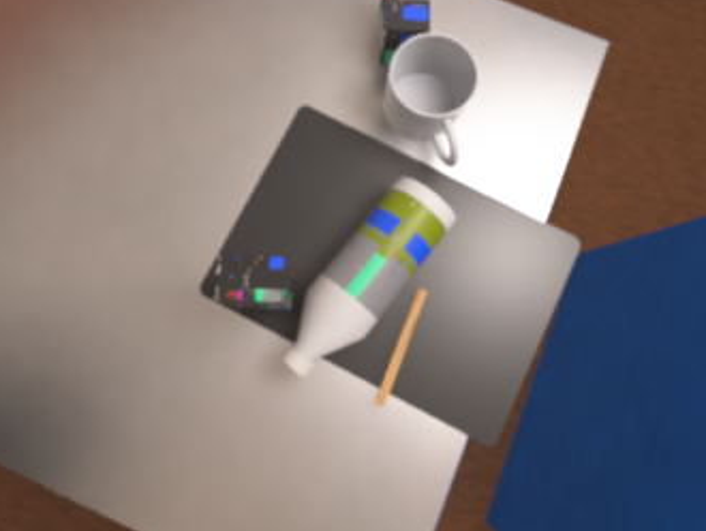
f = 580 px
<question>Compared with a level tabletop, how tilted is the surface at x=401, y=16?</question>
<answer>0°</answer>
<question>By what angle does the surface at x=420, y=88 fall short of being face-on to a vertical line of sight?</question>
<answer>0°</answer>
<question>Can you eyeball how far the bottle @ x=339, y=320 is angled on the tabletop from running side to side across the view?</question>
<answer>51°</answer>
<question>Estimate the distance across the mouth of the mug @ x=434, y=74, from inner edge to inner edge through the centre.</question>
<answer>82 mm</answer>
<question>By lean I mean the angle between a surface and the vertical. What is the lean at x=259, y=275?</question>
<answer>90°</answer>
